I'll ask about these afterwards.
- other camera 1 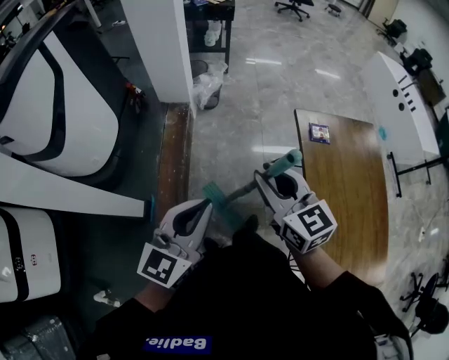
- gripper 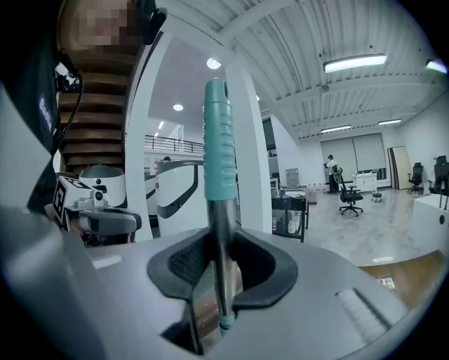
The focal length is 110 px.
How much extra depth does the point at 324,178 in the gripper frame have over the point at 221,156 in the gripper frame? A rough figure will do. 3.9 m more distance.
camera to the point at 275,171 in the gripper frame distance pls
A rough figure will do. 6.2 m, roughly.
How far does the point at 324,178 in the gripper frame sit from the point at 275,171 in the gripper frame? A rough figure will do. My estimate is 2.8 m.
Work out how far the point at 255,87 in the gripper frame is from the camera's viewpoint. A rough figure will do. 1.4 m or so.
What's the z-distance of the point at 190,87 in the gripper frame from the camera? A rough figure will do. It's 3.9 m away.
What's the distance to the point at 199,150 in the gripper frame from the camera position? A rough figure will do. About 7.1 m from the camera.
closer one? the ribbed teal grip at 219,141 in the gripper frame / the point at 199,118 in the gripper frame The ribbed teal grip at 219,141 in the gripper frame is closer to the camera.
